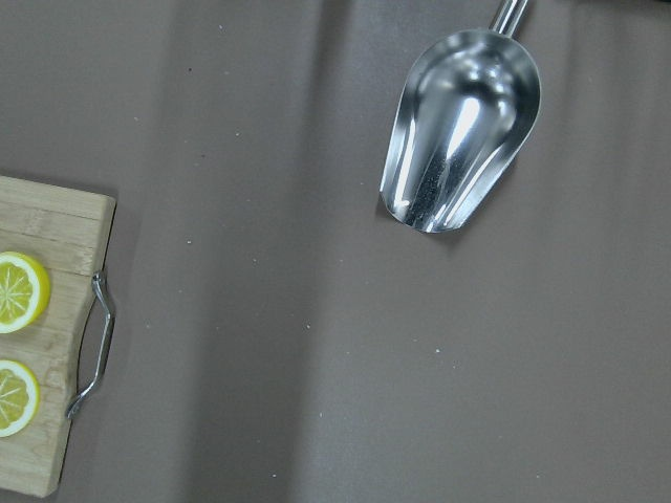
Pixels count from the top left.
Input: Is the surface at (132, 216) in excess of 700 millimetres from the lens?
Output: No
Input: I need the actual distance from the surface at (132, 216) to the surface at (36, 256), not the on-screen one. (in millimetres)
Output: 78
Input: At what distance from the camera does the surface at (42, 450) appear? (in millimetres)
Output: 372
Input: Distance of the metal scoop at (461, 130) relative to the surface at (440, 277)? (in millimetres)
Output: 112
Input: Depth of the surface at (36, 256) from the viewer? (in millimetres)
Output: 380
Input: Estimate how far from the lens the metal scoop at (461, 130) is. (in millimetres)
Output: 359
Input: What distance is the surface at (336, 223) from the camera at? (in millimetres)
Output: 386
